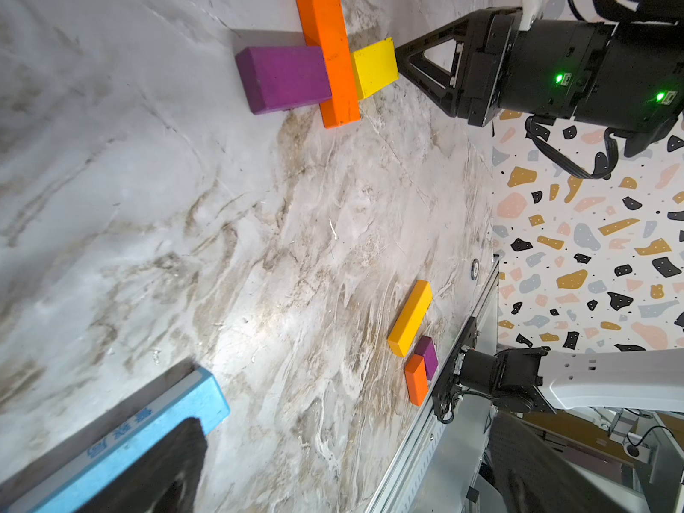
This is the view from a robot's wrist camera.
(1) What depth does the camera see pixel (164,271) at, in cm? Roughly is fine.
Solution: about 15cm
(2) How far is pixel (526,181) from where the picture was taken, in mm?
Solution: about 607mm
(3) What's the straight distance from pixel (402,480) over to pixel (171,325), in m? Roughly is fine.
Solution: about 0.40m
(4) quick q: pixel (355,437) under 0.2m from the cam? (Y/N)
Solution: N
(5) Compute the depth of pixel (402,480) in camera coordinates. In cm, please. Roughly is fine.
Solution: about 40cm
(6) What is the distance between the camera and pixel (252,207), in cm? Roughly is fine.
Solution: about 18cm
